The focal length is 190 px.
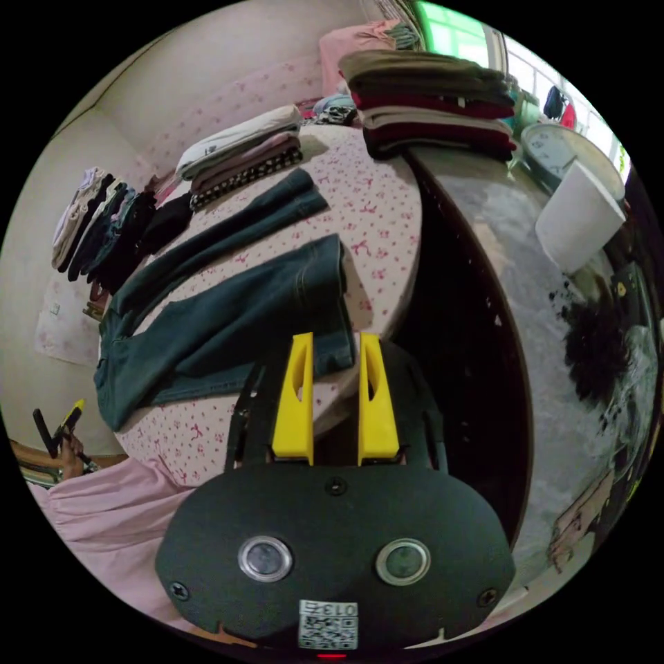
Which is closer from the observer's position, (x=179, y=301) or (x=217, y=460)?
(x=217, y=460)

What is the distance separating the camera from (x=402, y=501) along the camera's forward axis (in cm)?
4.0

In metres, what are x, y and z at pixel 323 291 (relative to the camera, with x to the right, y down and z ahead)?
(-0.012, -0.052, 0.222)

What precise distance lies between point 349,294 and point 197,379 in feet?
0.93

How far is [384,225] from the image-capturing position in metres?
0.28

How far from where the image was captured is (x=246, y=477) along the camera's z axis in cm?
4.5

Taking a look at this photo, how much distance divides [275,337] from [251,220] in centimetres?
27.5

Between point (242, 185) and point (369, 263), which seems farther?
point (242, 185)

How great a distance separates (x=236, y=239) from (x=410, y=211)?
332mm

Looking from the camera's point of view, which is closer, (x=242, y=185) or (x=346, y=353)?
(x=346, y=353)

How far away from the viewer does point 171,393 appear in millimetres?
281

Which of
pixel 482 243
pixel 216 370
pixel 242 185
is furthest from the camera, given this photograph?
pixel 242 185

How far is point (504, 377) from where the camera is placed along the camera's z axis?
0.643 ft

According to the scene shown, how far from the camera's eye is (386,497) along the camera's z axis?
4.1 cm

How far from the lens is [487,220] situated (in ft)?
0.68

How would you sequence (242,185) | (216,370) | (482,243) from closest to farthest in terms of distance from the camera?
1. (482,243)
2. (216,370)
3. (242,185)

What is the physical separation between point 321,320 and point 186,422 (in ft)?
0.98

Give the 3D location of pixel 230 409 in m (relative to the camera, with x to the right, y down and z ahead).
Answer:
(-0.152, 0.108, 0.250)

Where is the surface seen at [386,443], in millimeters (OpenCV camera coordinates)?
(19, 38, 61)

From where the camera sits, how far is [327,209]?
0.32 metres

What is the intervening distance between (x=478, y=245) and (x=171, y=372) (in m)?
0.56

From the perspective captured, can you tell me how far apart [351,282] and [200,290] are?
30.9 cm

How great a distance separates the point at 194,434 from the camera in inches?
10.05
